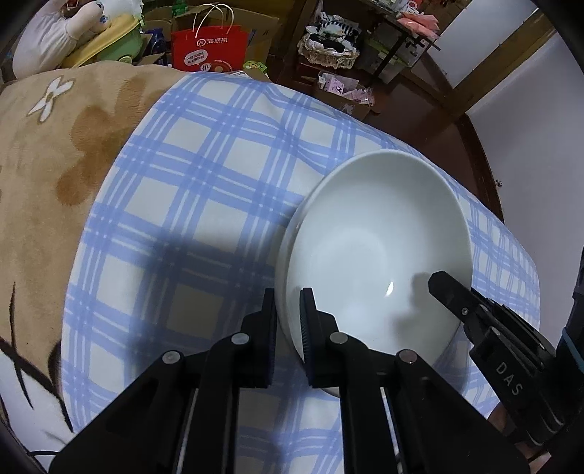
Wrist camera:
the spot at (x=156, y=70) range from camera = 15.3 centimeters
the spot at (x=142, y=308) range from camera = 10.4 centimeters
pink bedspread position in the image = not in view
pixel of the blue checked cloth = (x=204, y=182)
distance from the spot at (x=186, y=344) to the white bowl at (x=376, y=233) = 14.3 centimeters
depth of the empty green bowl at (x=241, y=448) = no empty green bowl in this image
